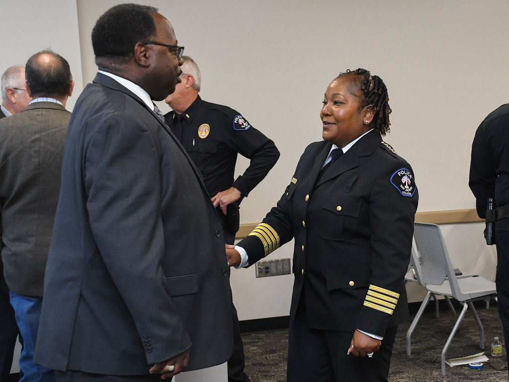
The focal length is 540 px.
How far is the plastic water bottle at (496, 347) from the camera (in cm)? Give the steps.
Opposite edges: (496, 336), (496, 356)
Physical size ≈ 13.7 cm
Size in the image = 356 − 336 = 20 px
Depth = focal length × physical size ÷ size in the image = 540 × 13.7 ÷ 20 = 369.9 cm
